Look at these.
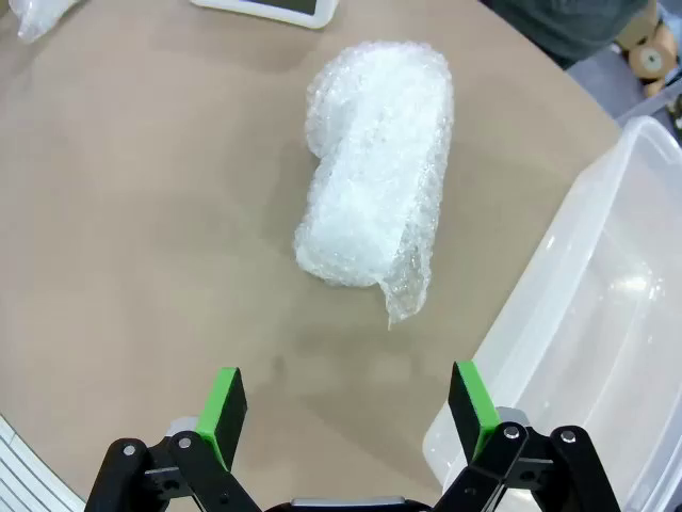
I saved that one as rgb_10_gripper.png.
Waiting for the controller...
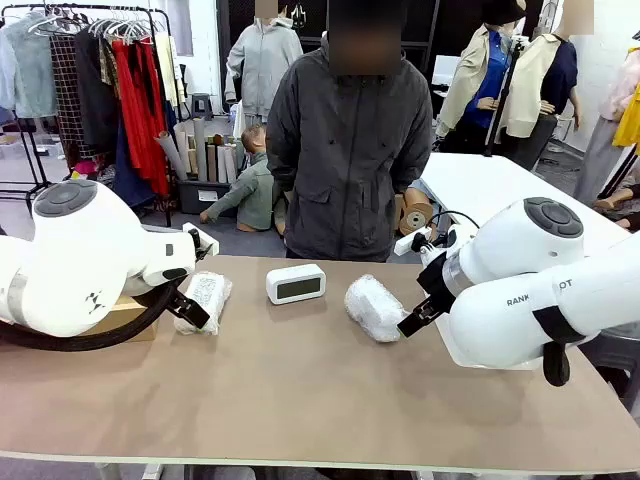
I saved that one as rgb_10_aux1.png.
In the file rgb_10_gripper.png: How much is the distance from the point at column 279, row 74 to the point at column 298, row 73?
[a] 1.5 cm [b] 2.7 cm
a
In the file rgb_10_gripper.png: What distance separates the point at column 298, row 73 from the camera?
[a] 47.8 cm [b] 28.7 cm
b
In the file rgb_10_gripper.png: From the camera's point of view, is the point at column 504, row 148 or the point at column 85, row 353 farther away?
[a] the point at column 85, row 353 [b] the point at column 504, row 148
b
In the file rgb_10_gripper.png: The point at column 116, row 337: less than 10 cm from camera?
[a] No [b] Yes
a
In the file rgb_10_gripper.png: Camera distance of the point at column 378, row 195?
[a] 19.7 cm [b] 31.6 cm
a
